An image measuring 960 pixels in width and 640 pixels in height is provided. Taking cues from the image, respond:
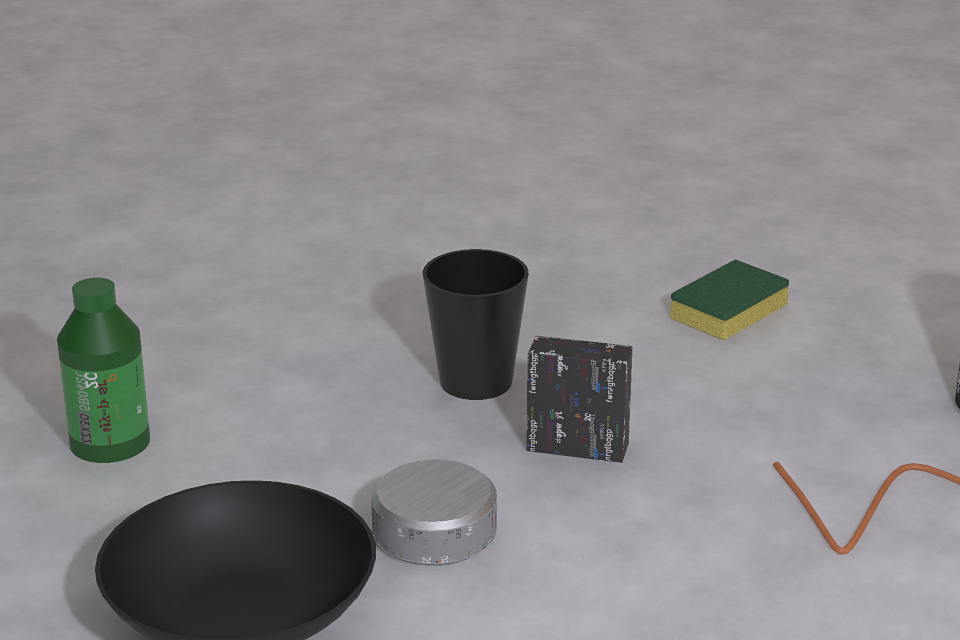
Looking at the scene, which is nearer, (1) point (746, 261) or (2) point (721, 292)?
(2) point (721, 292)

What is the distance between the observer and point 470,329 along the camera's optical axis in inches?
56.62

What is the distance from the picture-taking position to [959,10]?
227.4cm

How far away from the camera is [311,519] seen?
128.4cm

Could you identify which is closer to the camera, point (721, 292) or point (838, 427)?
point (838, 427)

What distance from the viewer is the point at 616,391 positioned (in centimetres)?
136.9

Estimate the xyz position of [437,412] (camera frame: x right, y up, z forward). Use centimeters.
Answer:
(-3.2, -7.0, 146.0)

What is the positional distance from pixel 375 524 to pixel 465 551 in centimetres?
6.4

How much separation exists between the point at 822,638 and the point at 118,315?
1.763 ft

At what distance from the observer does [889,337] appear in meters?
1.56

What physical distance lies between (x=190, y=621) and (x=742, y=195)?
0.79 m

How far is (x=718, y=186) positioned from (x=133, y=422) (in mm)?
675

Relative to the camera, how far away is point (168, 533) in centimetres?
127.6

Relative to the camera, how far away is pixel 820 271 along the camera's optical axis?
1669mm

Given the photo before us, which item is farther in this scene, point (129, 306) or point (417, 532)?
point (129, 306)

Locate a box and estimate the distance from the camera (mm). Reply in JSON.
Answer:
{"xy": [578, 398], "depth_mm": 1379}

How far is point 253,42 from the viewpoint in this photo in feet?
7.16

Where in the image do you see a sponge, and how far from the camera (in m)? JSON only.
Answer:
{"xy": [729, 299], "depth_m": 1.570}

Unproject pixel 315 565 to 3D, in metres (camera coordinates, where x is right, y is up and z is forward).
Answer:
(-0.108, -0.161, 1.267)
